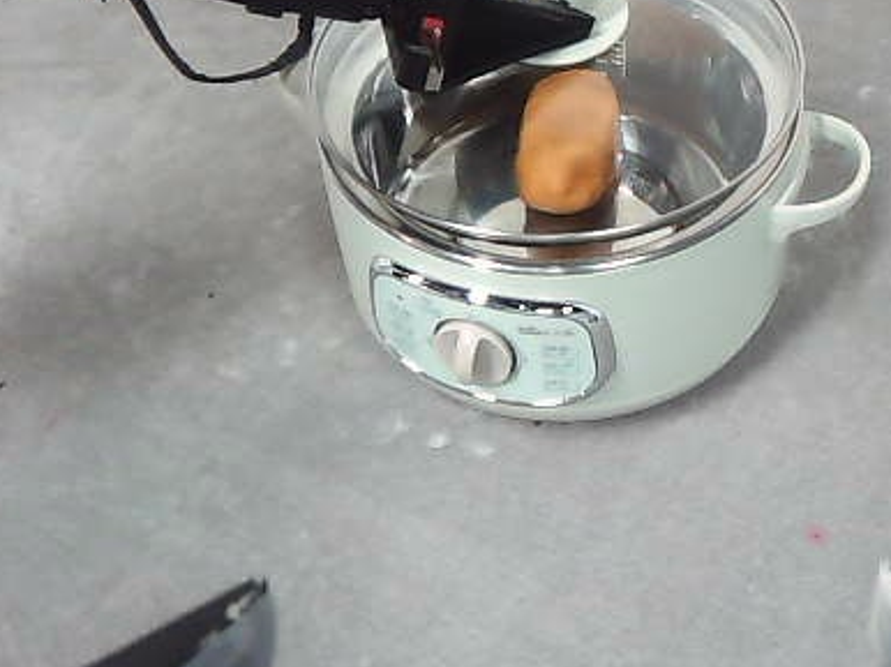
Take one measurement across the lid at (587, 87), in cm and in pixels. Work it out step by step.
Physical size ≈ 23.7 cm
Opposite edges: (317, 121), (798, 61)
Apparent size = √((798 − 317)² + (121 − 61)²) = 485 px
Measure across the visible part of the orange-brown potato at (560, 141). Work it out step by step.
Physical size ≈ 5.1 cm
Opposite edges: (520, 141), (617, 141)
Apparent size = 617 − 520 = 97 px
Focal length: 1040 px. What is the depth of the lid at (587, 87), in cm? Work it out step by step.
Distance = focal length × physical size / apparent size = 1040 × 23.7 / 485 = 50.8 cm
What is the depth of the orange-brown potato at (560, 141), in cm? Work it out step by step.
Distance = focal length × physical size / apparent size = 1040 × 5.1 / 97 = 54.7 cm
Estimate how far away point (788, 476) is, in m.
0.538
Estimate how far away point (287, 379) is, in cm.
58.0
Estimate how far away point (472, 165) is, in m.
0.617
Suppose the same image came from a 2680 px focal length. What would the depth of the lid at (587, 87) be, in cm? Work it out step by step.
Distance = focal length × physical size / apparent size = 2680 × 23.7 / 485 = 131.0 cm
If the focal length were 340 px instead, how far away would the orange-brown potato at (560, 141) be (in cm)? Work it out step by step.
Distance = focal length × physical size / apparent size = 340 × 5.1 / 97 = 17.9 cm
